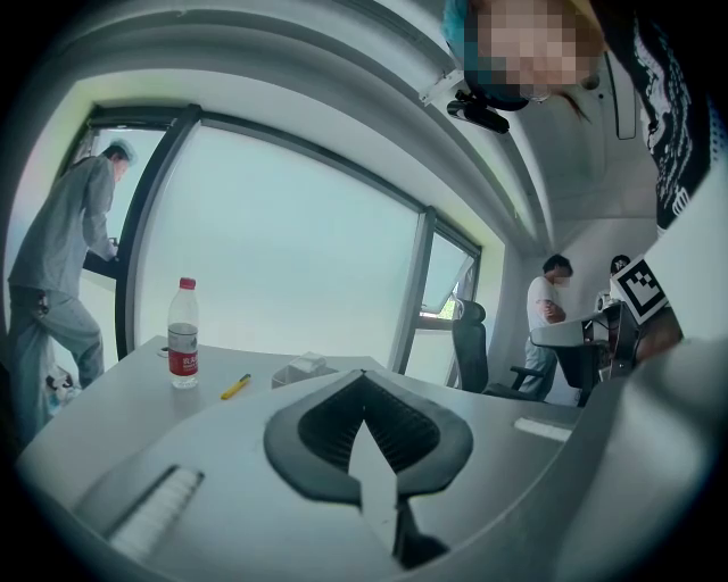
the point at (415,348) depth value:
1.394 metres
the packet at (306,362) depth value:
0.339 metres
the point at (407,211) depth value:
1.228 metres
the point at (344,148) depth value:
0.779 metres
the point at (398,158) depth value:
0.786 metres
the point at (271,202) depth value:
0.762 metres
